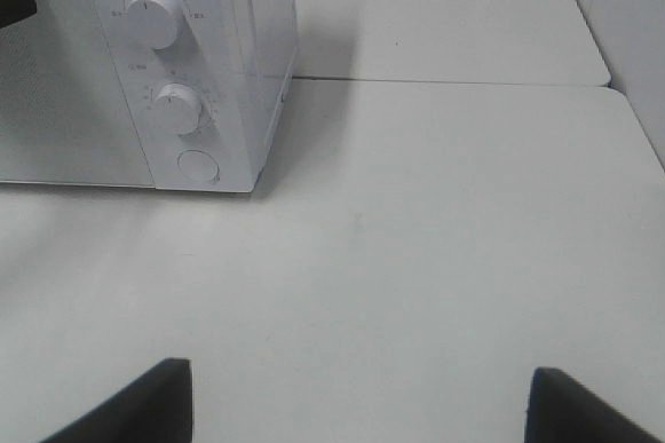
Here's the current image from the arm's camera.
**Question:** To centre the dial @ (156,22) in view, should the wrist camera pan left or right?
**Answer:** left

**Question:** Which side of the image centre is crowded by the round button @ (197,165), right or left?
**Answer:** left

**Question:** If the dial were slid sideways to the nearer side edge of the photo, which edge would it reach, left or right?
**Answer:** left

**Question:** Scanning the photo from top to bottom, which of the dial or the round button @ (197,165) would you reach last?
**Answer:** the round button

